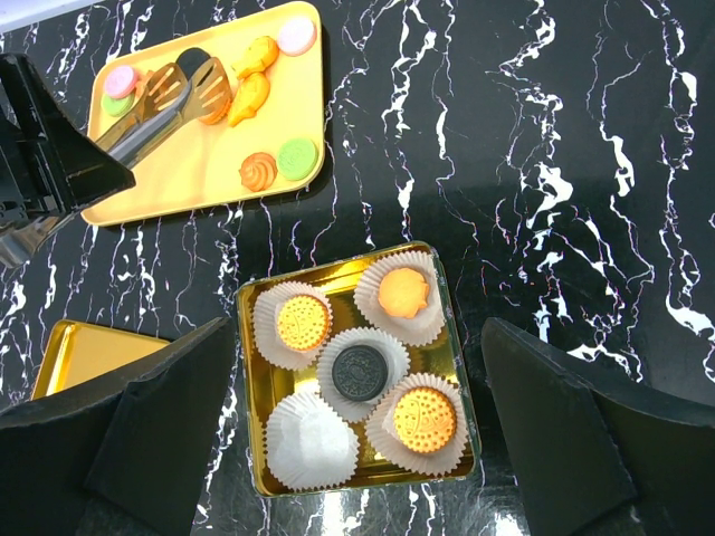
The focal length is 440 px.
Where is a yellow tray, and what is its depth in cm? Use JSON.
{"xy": [190, 173], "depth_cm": 47.8}
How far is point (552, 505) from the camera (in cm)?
9.6
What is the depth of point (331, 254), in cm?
41.0
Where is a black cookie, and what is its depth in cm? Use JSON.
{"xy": [359, 367], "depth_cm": 36.0}
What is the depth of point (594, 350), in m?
0.327
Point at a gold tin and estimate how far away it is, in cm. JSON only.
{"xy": [269, 384], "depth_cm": 37.7}
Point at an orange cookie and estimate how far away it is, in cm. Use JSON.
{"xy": [426, 415], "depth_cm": 33.7}
